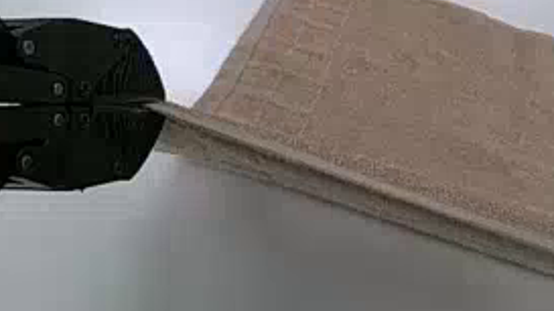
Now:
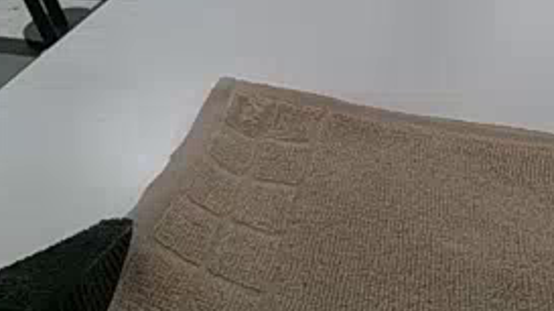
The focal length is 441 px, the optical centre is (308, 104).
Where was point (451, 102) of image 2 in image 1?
out of view
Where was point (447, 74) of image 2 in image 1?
out of view
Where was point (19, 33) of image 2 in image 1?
out of view
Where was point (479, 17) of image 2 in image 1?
out of view
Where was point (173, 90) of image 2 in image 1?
out of view
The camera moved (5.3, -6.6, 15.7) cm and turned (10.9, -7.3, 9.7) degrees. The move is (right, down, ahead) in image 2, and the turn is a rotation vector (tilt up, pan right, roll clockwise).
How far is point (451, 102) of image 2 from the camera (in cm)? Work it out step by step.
In image 1: out of view, so can't triangulate
Depth by eye ≈ 28.1 cm
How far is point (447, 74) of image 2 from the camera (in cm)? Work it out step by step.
In image 1: out of view, so can't triangulate
Depth by eye ≈ 30.5 cm
